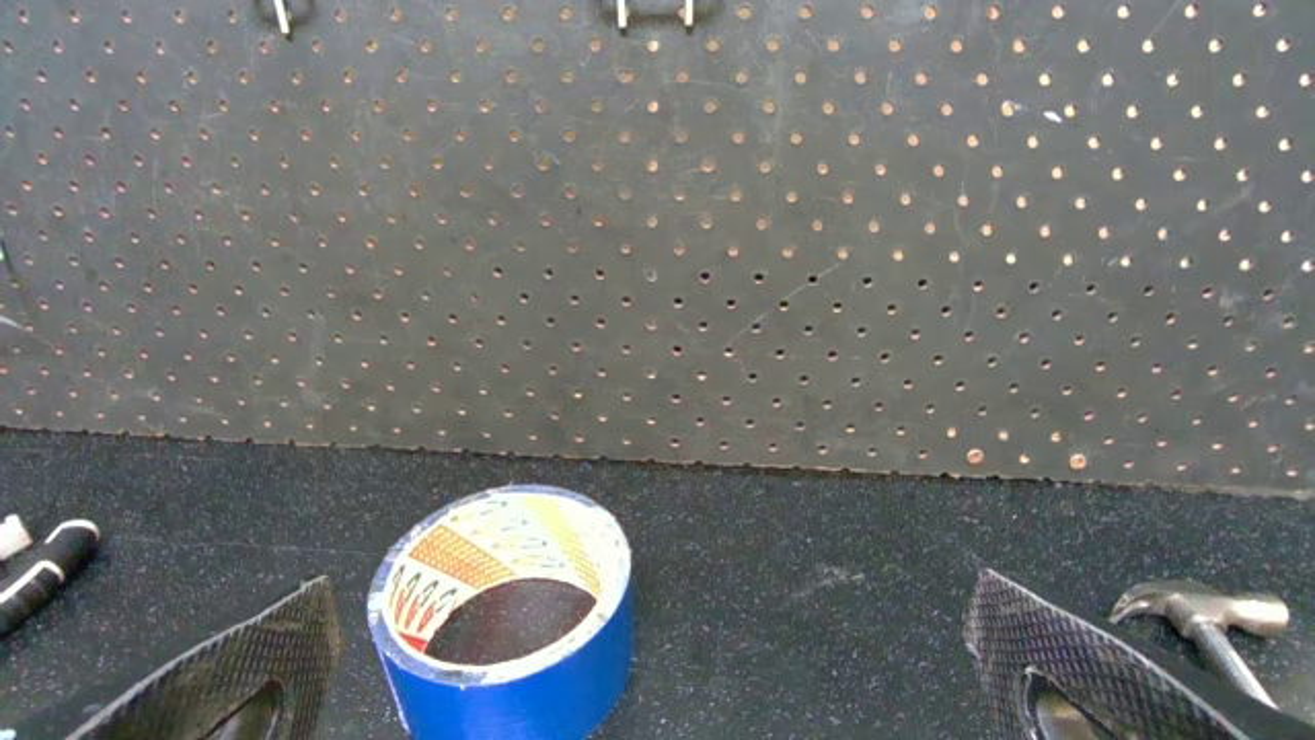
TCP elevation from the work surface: 151 mm
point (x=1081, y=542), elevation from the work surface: 0 mm
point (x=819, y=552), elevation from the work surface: 0 mm
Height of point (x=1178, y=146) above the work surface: 161 mm
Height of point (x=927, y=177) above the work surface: 148 mm
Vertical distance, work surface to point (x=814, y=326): 79 mm
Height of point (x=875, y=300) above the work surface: 92 mm
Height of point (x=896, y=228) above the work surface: 126 mm
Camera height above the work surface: 229 mm
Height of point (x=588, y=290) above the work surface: 93 mm
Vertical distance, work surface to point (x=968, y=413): 37 mm
